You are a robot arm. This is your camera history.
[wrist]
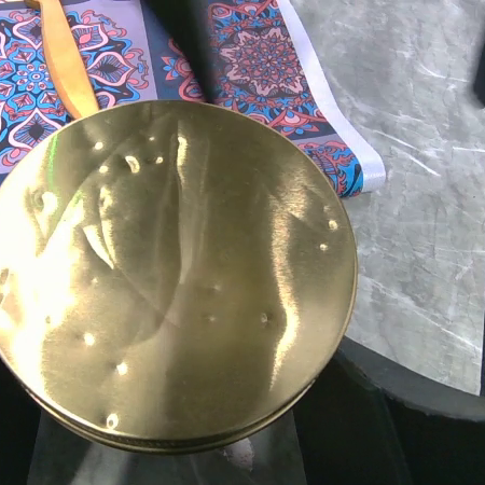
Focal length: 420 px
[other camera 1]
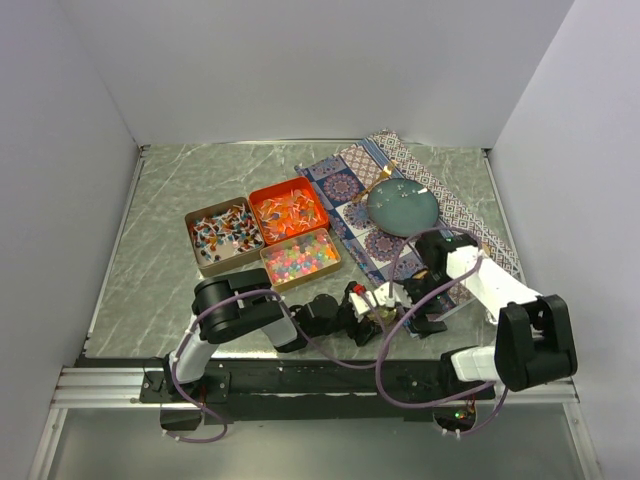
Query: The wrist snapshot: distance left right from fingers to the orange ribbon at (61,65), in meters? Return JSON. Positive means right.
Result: {"right_m": -0.058}
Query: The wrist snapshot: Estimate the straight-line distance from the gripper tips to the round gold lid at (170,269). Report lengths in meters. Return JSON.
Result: {"answer_m": 0.064}
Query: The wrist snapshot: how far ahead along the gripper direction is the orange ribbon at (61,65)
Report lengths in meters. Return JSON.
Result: {"answer_m": 0.121}
